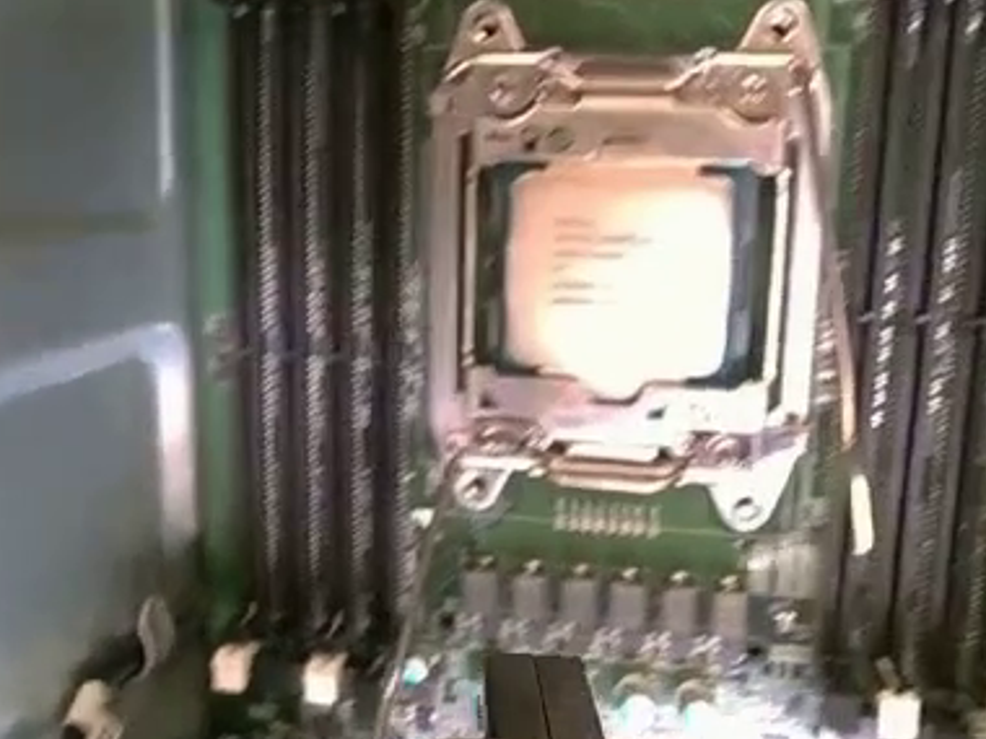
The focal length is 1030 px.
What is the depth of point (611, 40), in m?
0.196
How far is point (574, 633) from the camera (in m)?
0.219
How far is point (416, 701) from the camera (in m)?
0.230
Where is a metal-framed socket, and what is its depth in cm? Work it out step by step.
Position in the image: (629, 94)
Endpoints: (630, 58), (637, 493)
Size in pixels = sqrt((637 - 630)^2 + (493 - 58)^2) = 435 px
True size: about 8.5 cm
Depth = focal length * true size / size in pixels = 1030 * 8.5 / 435 = 20.1 cm
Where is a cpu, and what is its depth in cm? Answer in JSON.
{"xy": [624, 270], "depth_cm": 19.6}
